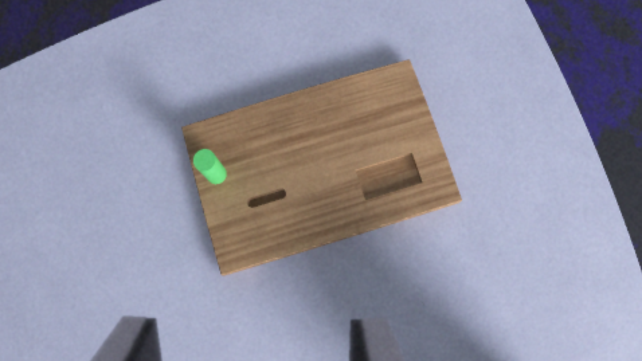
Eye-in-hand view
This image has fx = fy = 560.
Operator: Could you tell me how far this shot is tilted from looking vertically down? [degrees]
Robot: about 12°
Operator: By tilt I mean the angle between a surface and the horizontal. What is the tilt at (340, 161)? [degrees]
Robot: about 0°
